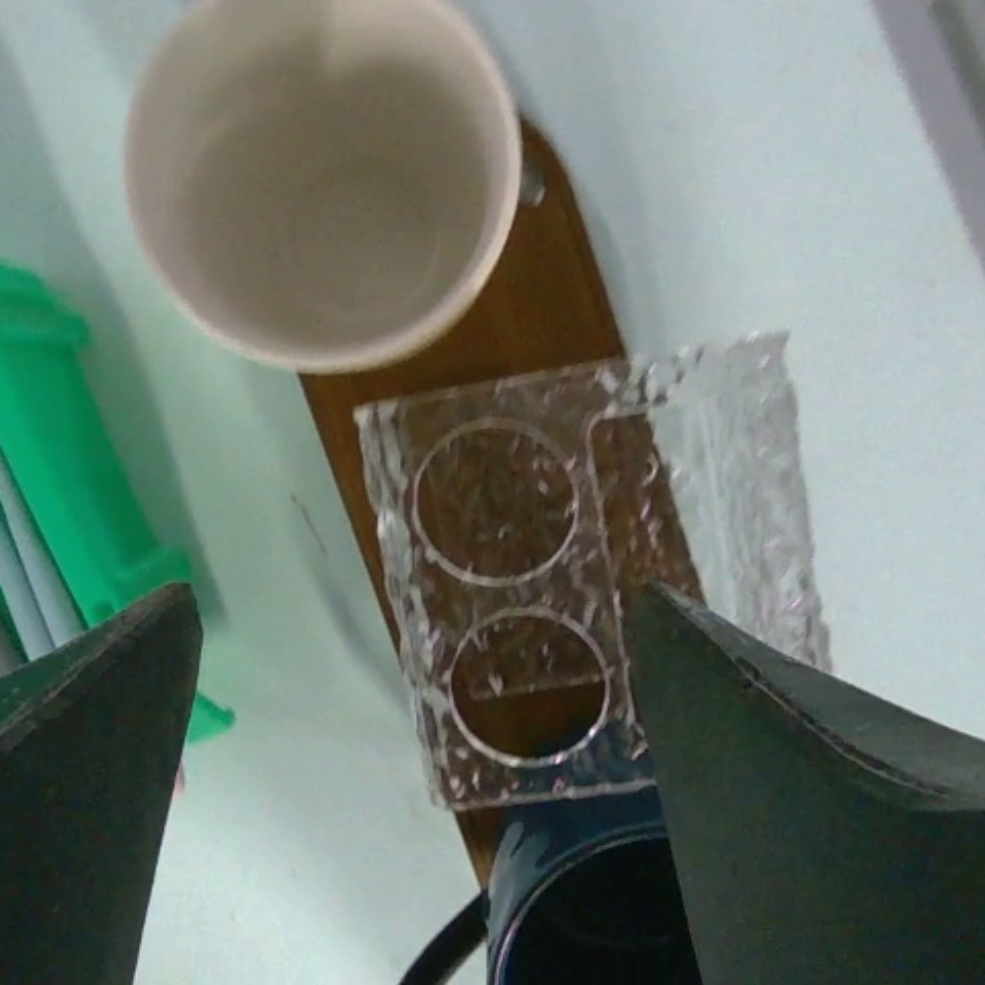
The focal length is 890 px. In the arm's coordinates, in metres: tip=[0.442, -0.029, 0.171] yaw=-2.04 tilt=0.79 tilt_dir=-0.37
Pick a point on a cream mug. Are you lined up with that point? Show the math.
Cream mug: at (323, 173)
Going straight down, the gripper lands at: (435, 544)
Error right in the image ~ -0.038 m
Error up in the image ~ 0.099 m
Image right, in the arm's axes = (cos(yaw), sin(yaw)) = (cos(-2.04), sin(-2.04)) = (-0.452, -0.892)
Image up, in the arm's axes = (-sin(yaw), cos(yaw)) = (0.892, -0.452)
Move = error right * image right + error up * image up = -0.038 * (-0.452, -0.892) + 0.099 * (0.892, -0.452) = (0.105, -0.011) m
Target = tip + move = (0.442, -0.029) + (0.105, -0.011) = (0.547, -0.040) m
Distance to move = sqrt(0.105**2 + (-0.011)**2) = 0.106 m
Lined up (within 0.02 m)? 0.106 >= 0.02, so no
